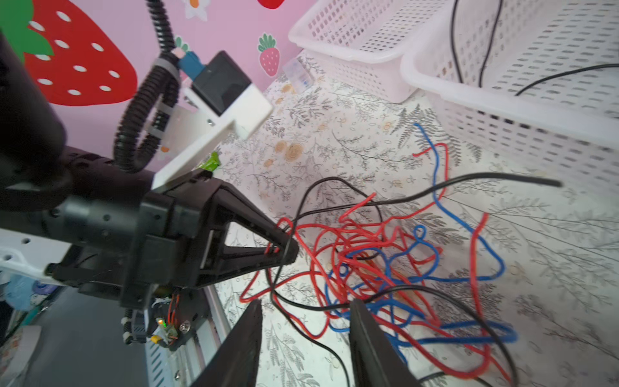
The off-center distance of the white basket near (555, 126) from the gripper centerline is 15.2 centimeters right.
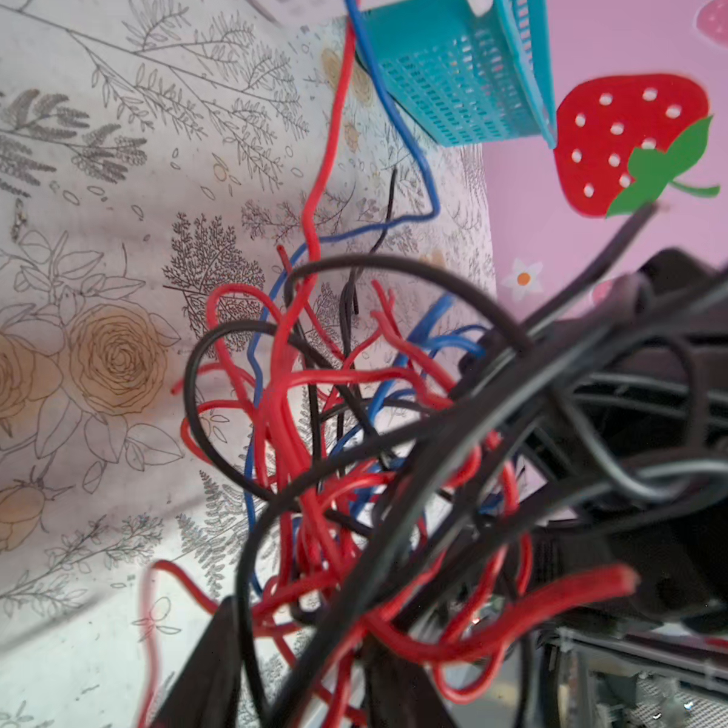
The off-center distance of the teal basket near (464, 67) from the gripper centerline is 12.0 centimeters right.
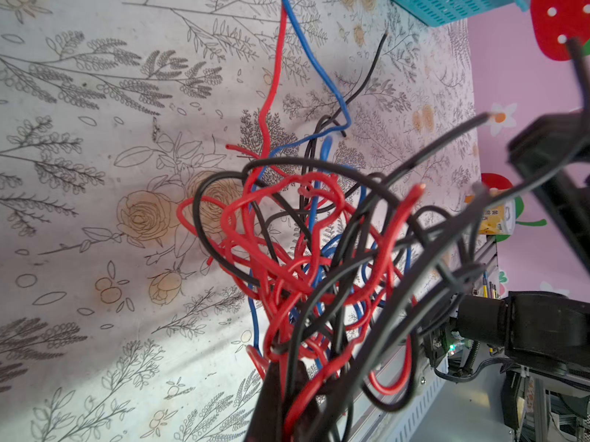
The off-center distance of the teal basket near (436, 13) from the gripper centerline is 20.5 centimeters right.
